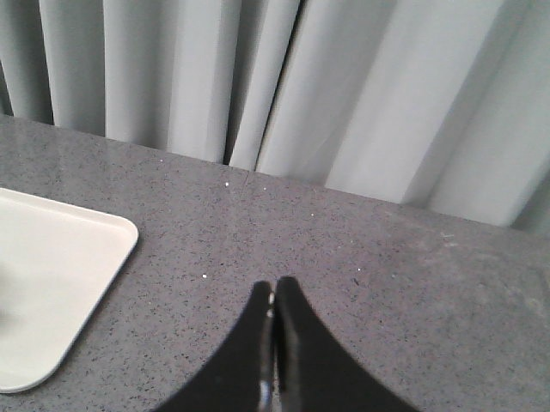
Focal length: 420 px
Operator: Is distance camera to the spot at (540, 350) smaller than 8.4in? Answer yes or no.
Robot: No
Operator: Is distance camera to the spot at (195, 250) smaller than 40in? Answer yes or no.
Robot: Yes
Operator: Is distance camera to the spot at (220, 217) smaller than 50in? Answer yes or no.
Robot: Yes
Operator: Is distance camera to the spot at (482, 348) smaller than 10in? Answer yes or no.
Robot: No
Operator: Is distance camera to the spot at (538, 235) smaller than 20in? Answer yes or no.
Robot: No
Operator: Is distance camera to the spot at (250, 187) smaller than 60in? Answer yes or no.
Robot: Yes
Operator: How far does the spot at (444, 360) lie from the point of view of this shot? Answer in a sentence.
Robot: Its depth is about 17.5in.
